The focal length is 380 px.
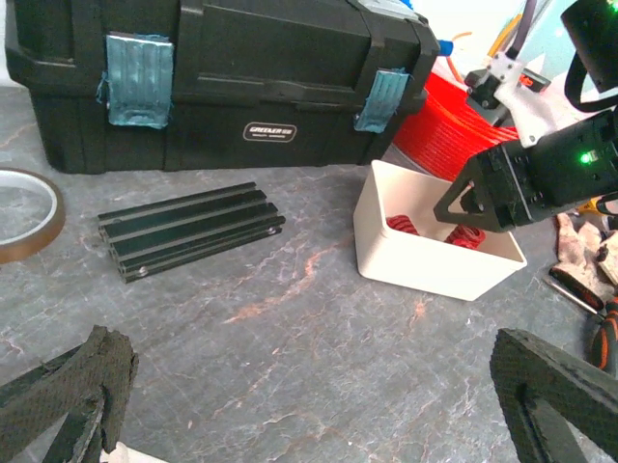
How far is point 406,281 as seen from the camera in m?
0.371

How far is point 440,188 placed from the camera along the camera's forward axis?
1.352ft

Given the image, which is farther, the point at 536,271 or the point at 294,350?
the point at 536,271

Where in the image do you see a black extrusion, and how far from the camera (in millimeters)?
(188,232), 317 millimeters

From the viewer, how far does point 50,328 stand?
0.803 ft

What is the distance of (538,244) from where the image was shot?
533 mm

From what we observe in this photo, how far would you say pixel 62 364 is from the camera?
7.4cm

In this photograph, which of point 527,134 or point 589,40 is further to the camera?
point 527,134

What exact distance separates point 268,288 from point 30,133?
0.924 ft

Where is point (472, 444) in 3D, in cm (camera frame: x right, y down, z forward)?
(10.9, 15.0, 29.0)

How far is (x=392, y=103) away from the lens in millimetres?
430

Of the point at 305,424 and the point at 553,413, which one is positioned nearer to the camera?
the point at 553,413

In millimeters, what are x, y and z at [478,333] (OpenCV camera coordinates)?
(147, 87, 374)

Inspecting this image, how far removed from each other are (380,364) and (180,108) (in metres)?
0.275

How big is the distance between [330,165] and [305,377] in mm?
294

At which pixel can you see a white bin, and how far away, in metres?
[425, 261], 0.347 metres

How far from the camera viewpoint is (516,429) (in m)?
0.088

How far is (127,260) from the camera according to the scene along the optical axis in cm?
27.9

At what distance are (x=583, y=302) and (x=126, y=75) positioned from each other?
1.746ft
